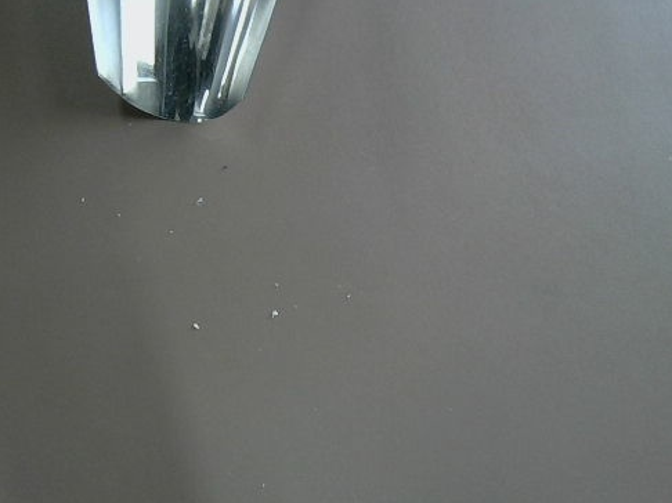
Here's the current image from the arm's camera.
From the viewpoint of this photo, the point at (26, 107) is 30.6 cm away.
The camera is separated from the point at (78, 134) by 30.9 cm.
The distance from the camera to the point at (43, 120) is 30.7 cm.
Relative to the camera, the point at (621, 216) sits at a depth of 33.6 cm.
The distance from the point at (602, 194) to the point at (527, 120) is 5.5 cm.
From the point at (26, 107) to the point at (43, 120) it is 1.0 cm.
